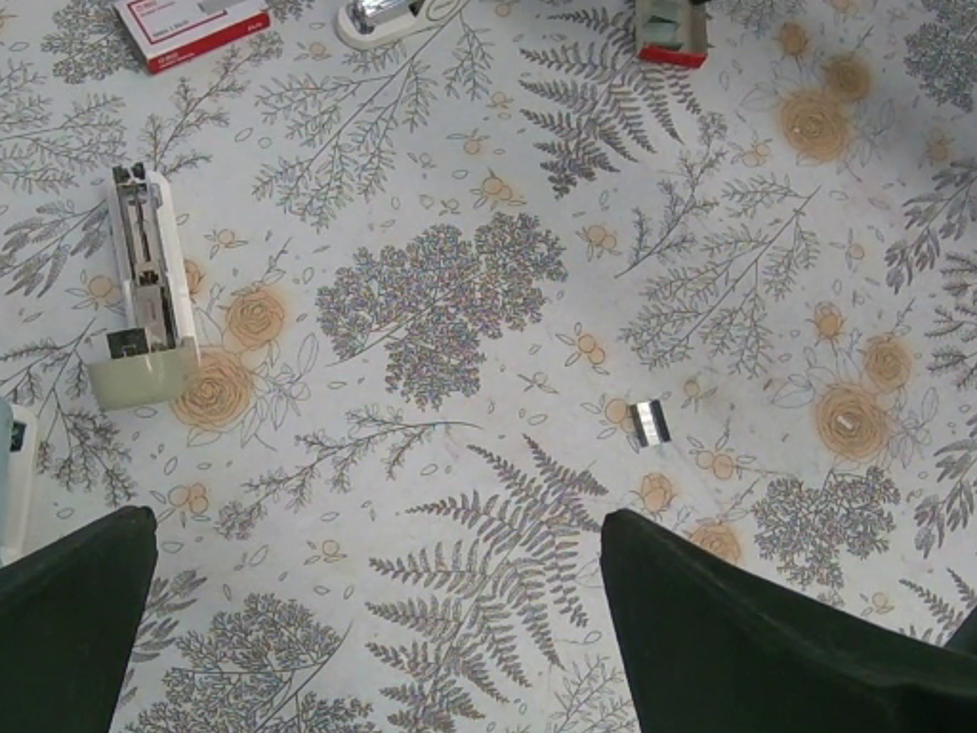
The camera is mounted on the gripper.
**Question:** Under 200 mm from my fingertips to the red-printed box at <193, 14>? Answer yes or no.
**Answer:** No

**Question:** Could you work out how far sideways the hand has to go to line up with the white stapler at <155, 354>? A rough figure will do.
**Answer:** Left 91 mm

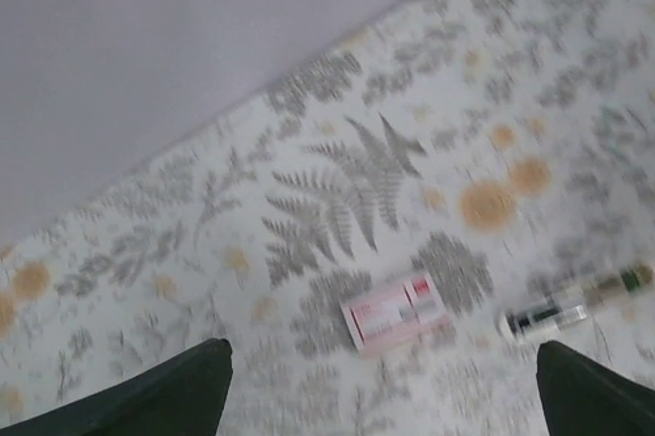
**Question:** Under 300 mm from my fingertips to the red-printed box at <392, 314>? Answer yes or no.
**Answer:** Yes

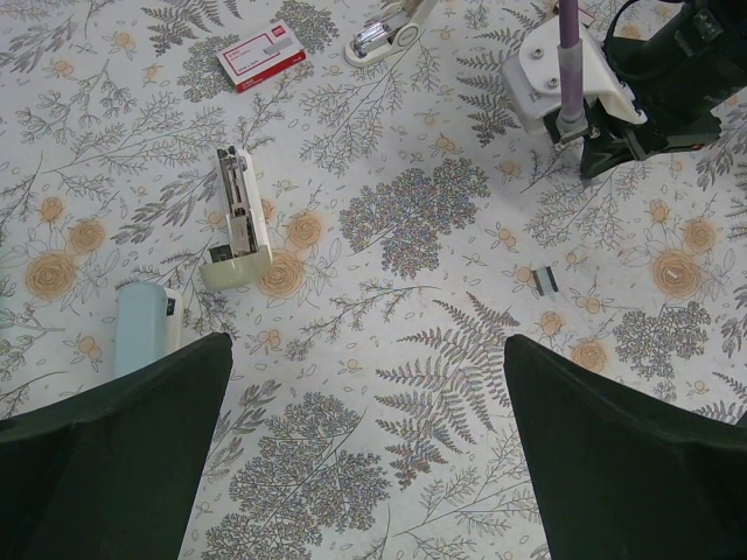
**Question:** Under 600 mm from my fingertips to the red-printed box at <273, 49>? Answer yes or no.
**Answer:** Yes

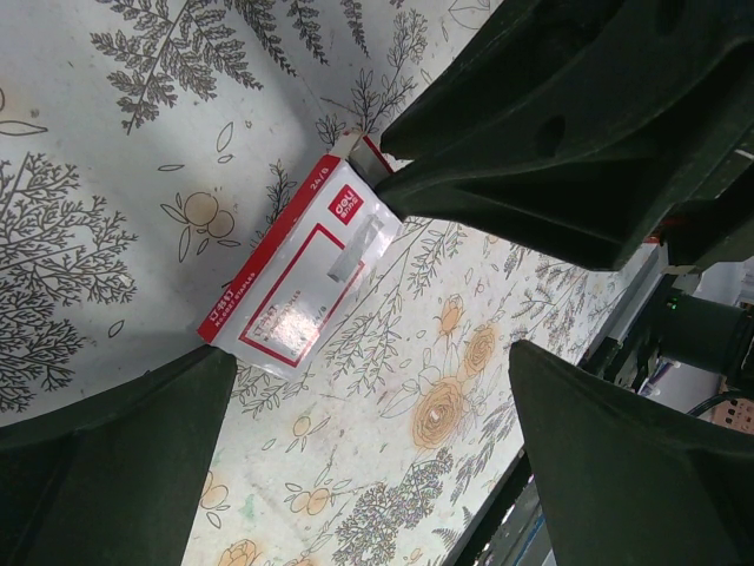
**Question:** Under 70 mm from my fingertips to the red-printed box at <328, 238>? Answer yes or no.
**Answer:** Yes

